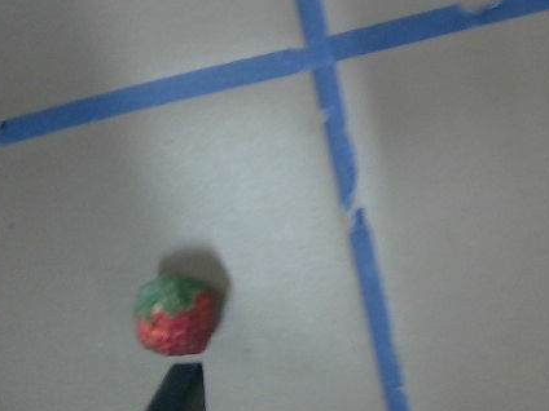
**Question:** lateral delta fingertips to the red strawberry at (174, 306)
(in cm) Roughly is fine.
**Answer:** 8 cm to the left.

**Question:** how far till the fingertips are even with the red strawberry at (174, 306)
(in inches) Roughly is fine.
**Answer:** About 3 in.

